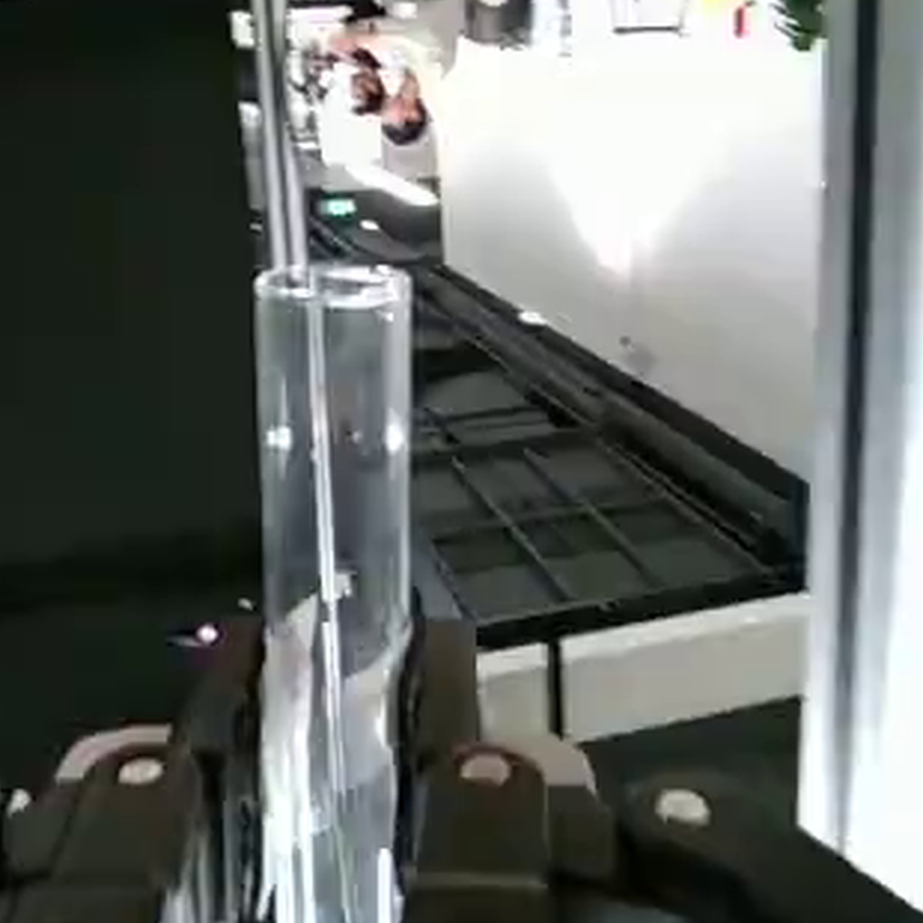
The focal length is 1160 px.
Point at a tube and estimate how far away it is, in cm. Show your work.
Location: (334, 320)
Edges: (269, 634), (409, 634)
Span in the image = 409 - 269 = 140 px
True span ≈ 1.7 cm
Distance = focal length × true span / span in the image = 1160 × 1.7 / 140 = 14.1 cm
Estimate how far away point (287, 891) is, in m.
0.145
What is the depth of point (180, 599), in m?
1.510
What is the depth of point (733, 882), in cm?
9.2
